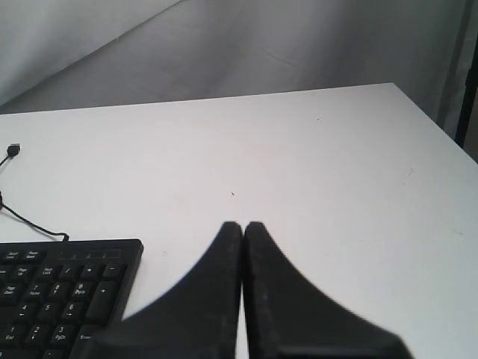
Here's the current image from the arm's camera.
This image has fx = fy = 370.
do i go right to grab the keyboard @ (65, 289)? Format: JSON
=> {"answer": false}
how far do I still have to push forward to be even with the keyboard @ (65, 289)
(Unit: metres) Format: JSON
=> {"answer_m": 0.145}
How far above or below the gripper's pointing line does the keyboard @ (65, 289) sit in the in-hand camera in metres? Format: JSON Use signs: + is up.
=> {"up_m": -0.124}
